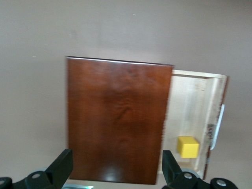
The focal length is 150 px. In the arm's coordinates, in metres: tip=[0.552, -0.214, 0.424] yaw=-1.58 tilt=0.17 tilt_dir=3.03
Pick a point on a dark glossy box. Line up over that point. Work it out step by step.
Dark glossy box: pixel (118, 118)
Where the gripper would land: (124, 98)
Gap right in the image ≈ -0.017 m
Gap up in the image ≈ -0.052 m
Image right, in the arm's axes = (cos(yaw), sin(yaw)) = (cos(-1.58), sin(-1.58)) = (-0.009, -1.000)
Image up, in the arm's axes = (-sin(yaw), cos(yaw)) = (1.000, -0.009)
Move = gap right * image right + gap up * image up = -0.017 * (-0.009, -1.000) + (-0.052) * (1.000, -0.009) = (-0.052, 0.017) m
Target = tip + move = (0.552, -0.214) + (-0.052, 0.017) = (0.500, -0.197) m
Distance to move = sqrt((-0.052)^2 + 0.017^2) = 0.055 m
Lined up before the move (within 0.02 m)? 0.055 >= 0.02, so no
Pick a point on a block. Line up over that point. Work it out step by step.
Block: pixel (187, 146)
Where the gripper would land: (124, 98)
Gap right in the image ≈ 0.188 m
Gap up in the image ≈ -0.168 m
Image right, in the arm's axes = (cos(yaw), sin(yaw)) = (cos(-1.58), sin(-1.58)) = (-0.009, -1.000)
Image up, in the arm's axes = (-sin(yaw), cos(yaw)) = (1.000, -0.009)
Move = gap right * image right + gap up * image up = 0.188 * (-0.009, -1.000) + (-0.168) * (1.000, -0.009) = (-0.170, -0.186) m
Target = tip + move = (0.552, -0.214) + (-0.170, -0.186) = (0.382, -0.400) m
Distance to move = sqrt((-0.170)^2 + (-0.186)^2) = 0.252 m
Lined up before the move (within 0.02 m)? 0.252 >= 0.02, so no
